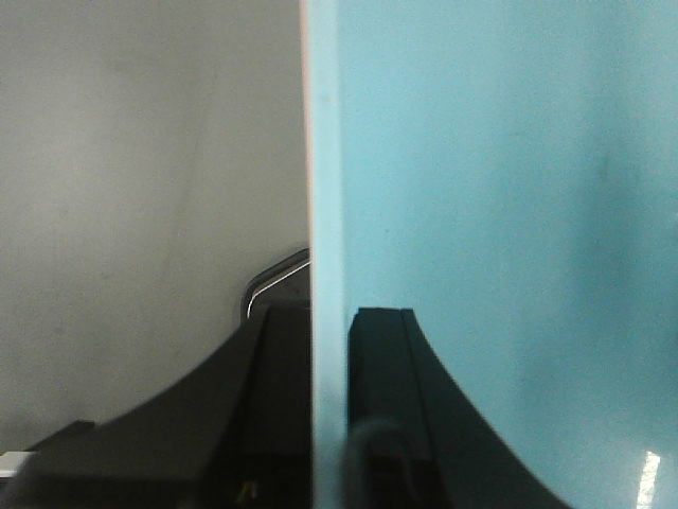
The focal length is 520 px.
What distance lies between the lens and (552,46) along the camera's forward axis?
0.20 meters

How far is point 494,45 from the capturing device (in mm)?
198

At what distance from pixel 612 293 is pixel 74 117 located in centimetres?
95.5

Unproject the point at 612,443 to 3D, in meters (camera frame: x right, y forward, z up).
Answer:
(0.110, 0.202, -0.083)

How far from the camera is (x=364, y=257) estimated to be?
0.20m

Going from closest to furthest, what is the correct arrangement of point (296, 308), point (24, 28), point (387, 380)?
point (387, 380)
point (296, 308)
point (24, 28)

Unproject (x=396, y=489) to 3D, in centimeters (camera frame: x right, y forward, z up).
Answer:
(0.9, 7.0, -3.5)

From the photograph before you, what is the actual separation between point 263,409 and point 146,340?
38.17 inches

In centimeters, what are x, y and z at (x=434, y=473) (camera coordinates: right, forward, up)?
(1.4, 6.7, -3.1)

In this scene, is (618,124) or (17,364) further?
(17,364)

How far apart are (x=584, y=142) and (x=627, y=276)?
5.4 cm

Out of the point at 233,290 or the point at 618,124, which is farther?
the point at 233,290

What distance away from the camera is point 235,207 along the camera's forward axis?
3.209ft

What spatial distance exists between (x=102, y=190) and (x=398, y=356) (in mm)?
957

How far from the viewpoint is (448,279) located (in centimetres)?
20.4

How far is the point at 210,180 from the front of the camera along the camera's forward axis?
3.188 feet

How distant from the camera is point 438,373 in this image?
9.2 cm

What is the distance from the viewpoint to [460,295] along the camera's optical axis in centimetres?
20.5

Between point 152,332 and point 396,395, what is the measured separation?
97.0cm

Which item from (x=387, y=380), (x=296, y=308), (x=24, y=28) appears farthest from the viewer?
(x=24, y=28)

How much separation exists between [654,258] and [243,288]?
0.84m

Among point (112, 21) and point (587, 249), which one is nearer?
point (587, 249)

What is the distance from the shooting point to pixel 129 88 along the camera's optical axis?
0.95m
